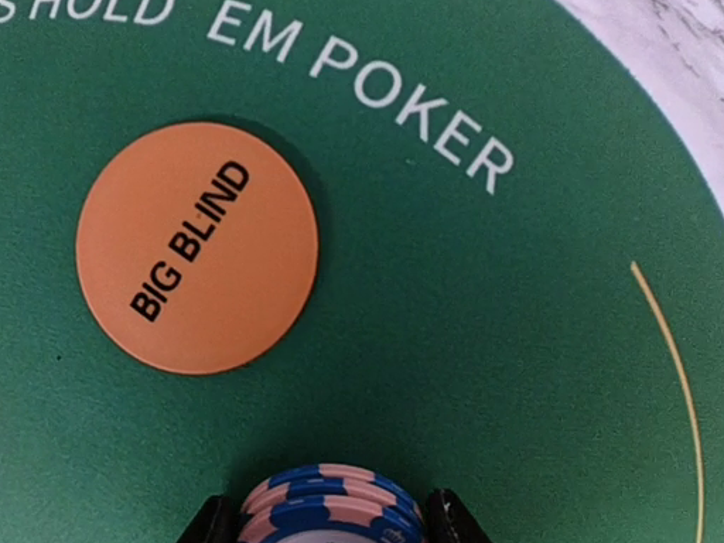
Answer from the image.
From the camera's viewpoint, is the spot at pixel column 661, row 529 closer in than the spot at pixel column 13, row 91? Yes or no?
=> no
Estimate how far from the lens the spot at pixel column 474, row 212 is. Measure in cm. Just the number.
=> 9.9
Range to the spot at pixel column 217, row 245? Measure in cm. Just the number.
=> 8.9
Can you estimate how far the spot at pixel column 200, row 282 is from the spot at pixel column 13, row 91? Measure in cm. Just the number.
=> 6.5
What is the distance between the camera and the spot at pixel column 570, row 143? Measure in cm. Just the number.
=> 10.2
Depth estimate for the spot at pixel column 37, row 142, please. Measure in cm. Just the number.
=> 8.7
